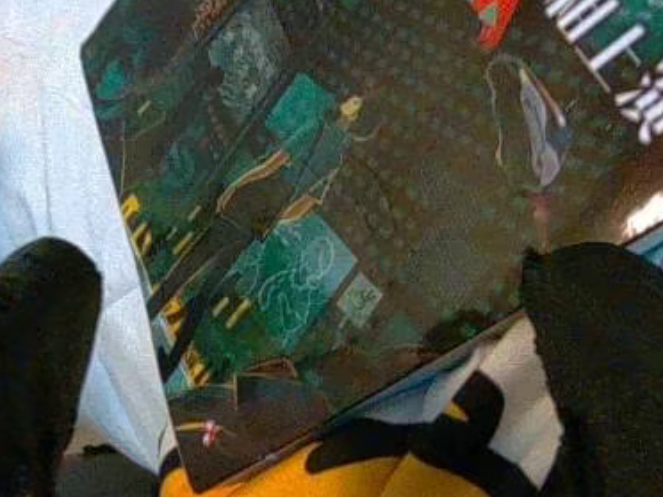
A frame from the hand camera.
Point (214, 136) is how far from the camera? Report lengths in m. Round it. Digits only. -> 0.18
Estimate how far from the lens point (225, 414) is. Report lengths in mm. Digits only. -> 165
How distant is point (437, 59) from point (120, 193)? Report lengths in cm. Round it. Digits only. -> 11
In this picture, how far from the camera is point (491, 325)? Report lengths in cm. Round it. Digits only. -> 12
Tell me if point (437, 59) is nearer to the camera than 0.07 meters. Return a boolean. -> False
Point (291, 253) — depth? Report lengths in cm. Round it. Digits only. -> 15
